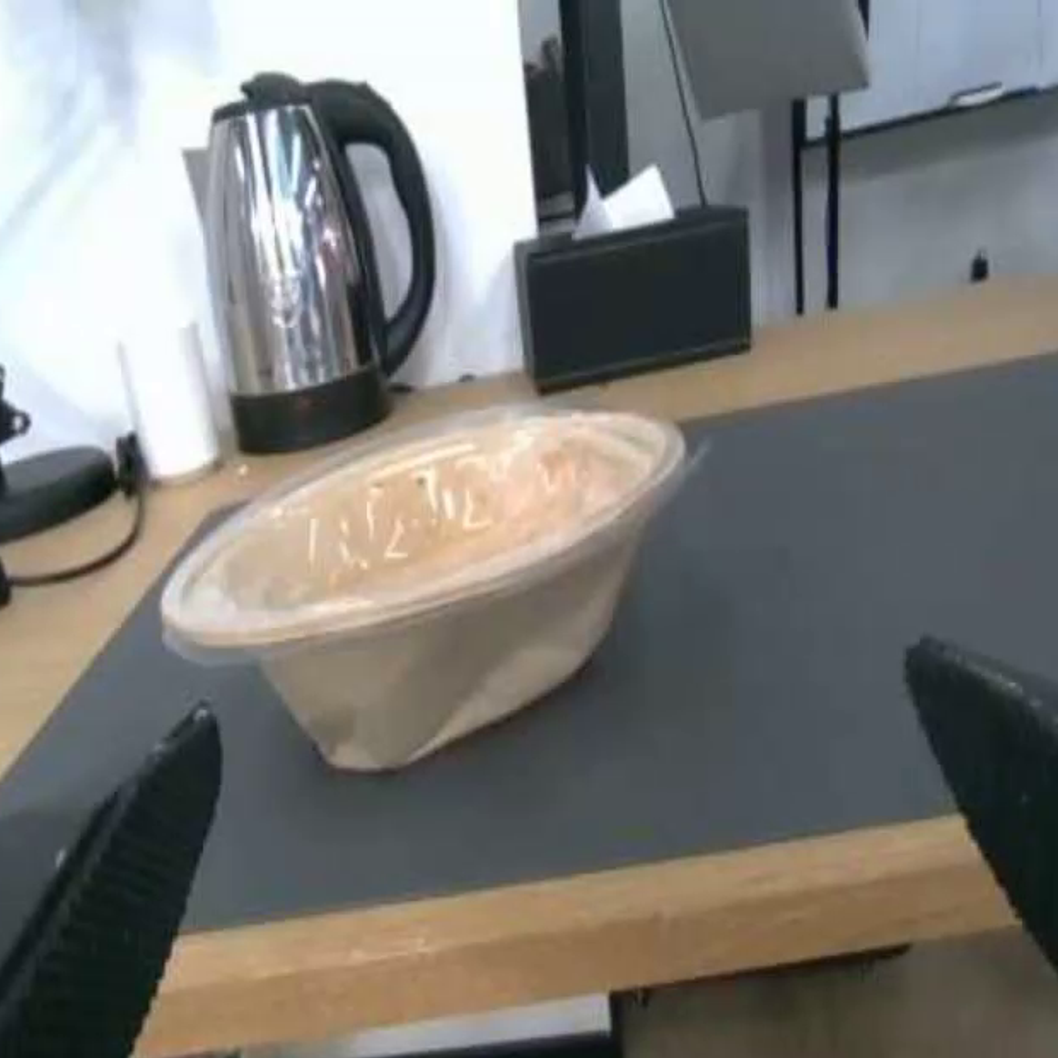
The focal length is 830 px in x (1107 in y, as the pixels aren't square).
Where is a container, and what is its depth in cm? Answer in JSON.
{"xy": [475, 594], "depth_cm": 25.8}
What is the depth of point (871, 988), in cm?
128.8
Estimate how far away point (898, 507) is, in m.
0.423
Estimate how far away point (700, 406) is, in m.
0.635
